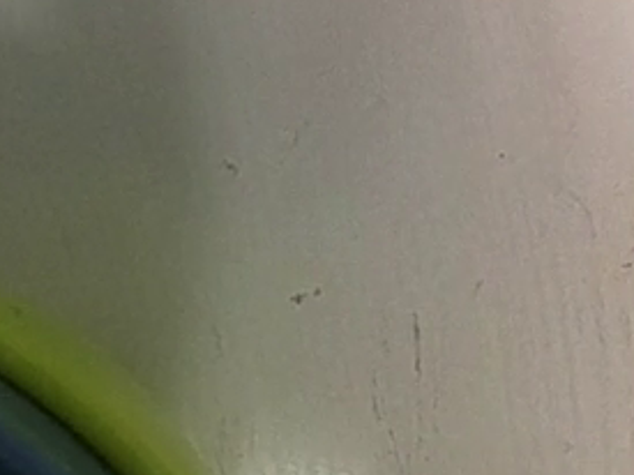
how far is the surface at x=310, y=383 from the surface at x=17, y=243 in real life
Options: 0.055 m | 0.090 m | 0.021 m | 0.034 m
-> 0.055 m
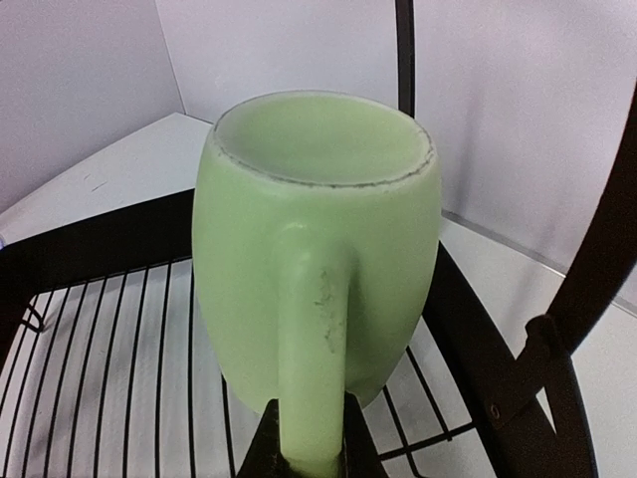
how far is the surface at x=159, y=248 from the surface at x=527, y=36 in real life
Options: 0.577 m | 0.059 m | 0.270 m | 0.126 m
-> 0.270 m
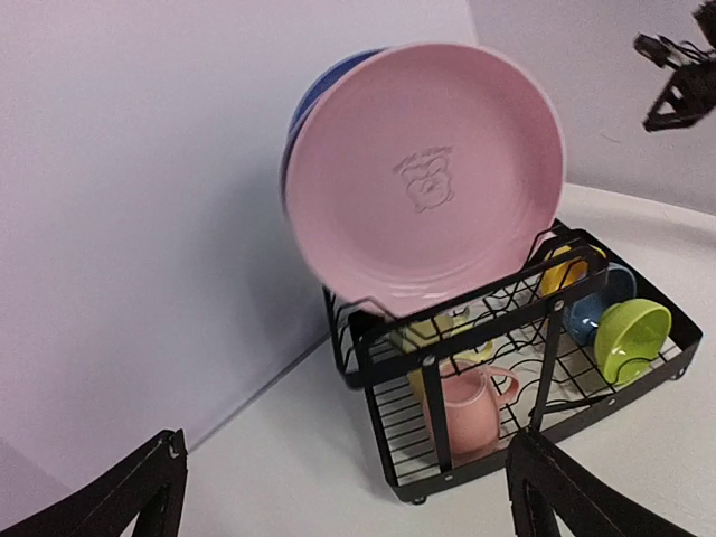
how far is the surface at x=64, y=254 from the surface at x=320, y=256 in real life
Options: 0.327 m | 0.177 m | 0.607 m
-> 0.327 m
